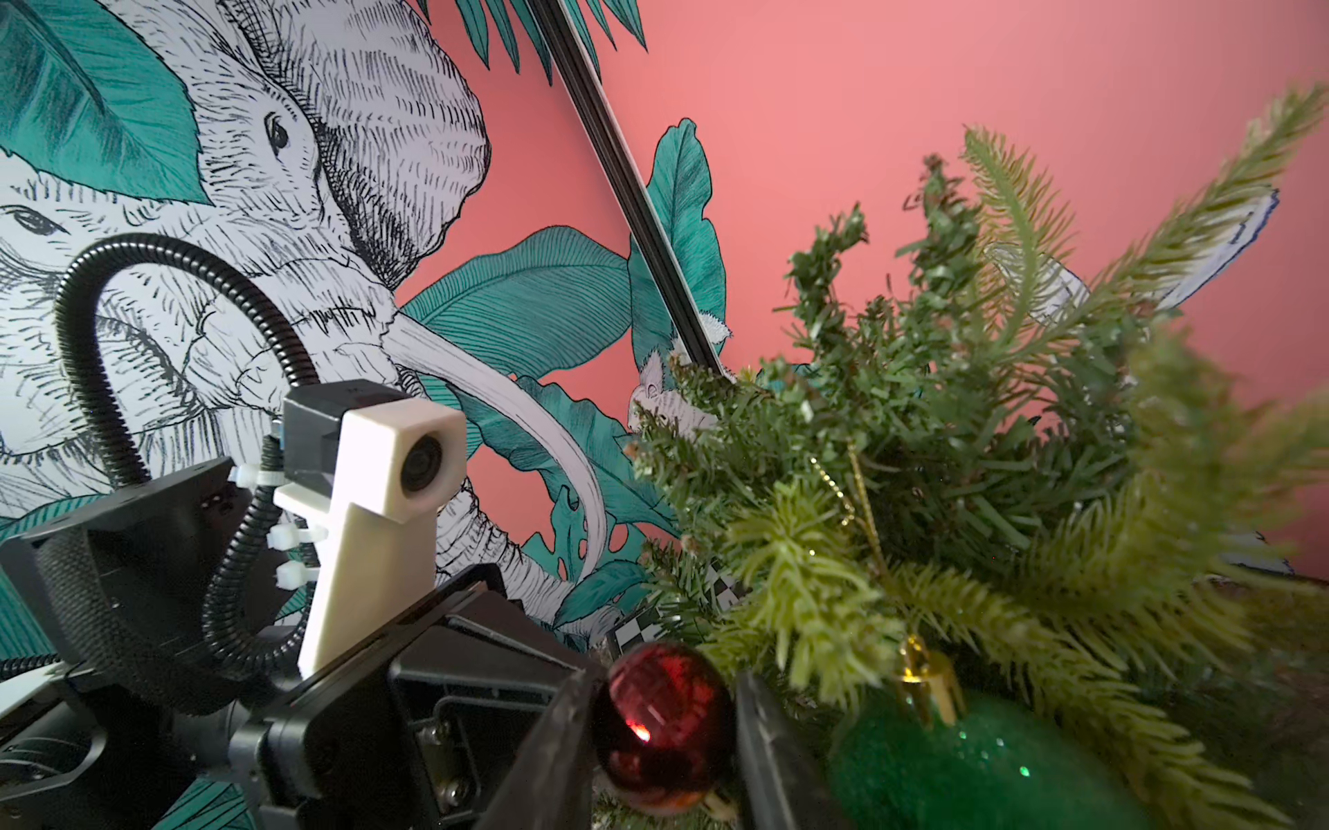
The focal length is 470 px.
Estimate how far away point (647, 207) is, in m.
0.736
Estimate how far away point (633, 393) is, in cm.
76.7
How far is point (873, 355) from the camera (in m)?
0.132
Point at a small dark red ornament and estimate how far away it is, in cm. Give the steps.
Position in the image: (662, 727)
Opposite edges: (603, 768), (725, 686)
Size in the image = sqrt((725 - 603)^2 + (768 - 686)^2) = 147 px
Real size: about 2.5 cm
Depth = focal length * real size / size in the image = 470 * 2.5 / 147 = 8.0 cm
